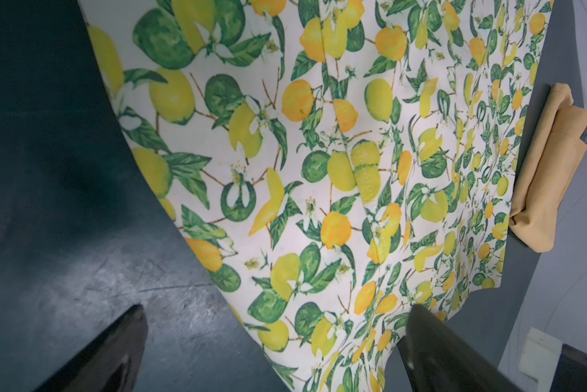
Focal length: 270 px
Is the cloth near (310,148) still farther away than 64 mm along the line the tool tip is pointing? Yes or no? yes
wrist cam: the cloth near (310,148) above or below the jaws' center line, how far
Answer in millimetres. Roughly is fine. 32 mm up in the tool frame.
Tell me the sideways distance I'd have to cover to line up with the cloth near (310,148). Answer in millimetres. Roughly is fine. 21 mm right, approximately.
